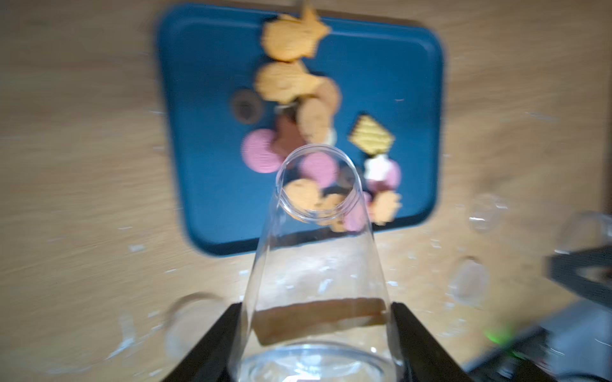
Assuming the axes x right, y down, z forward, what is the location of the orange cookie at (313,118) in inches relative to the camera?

(0.0, -2.9, 8.7)

